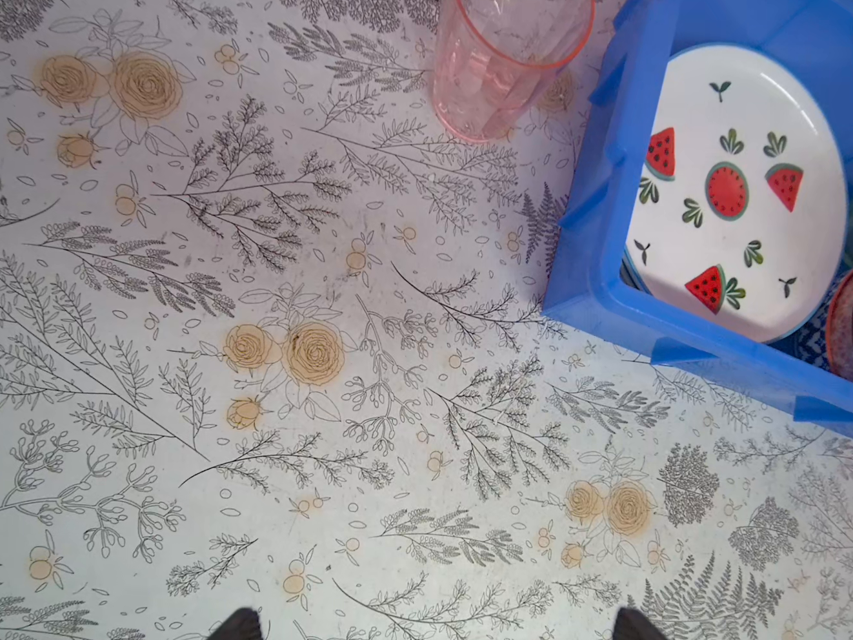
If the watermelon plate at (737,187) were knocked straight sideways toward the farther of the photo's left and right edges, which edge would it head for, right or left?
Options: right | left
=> left
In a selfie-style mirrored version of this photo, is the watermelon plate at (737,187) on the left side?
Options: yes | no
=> yes
